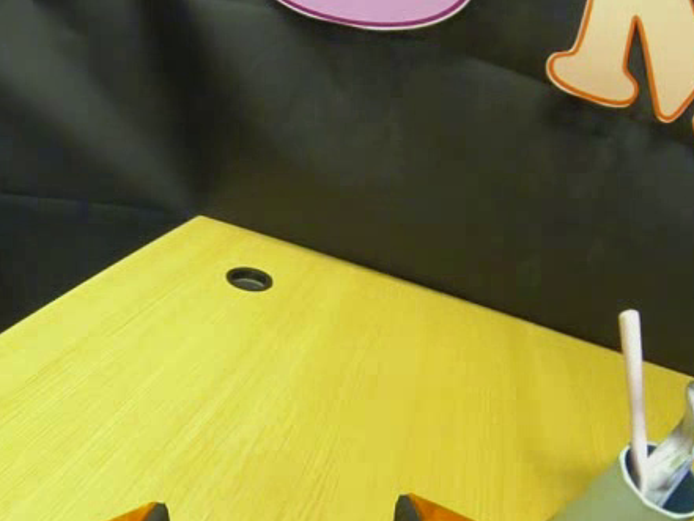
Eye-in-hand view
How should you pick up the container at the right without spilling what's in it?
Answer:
Grip it gently around its sides and keep it upright as you lift.
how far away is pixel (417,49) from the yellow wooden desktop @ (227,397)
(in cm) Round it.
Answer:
45
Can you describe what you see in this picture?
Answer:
A yellow wood-grain desktop with a round black-rimmed hole sits against a black backdrop with colourful cut-out shapes, and a pale cup holding slim items stands at the right.
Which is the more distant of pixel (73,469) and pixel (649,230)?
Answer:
pixel (649,230)
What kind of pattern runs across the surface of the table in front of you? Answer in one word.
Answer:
Woodgrain
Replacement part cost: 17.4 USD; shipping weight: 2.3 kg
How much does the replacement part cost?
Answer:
17.4 USD
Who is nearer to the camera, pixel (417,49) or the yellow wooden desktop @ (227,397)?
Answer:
yellow wooden desktop @ (227,397)
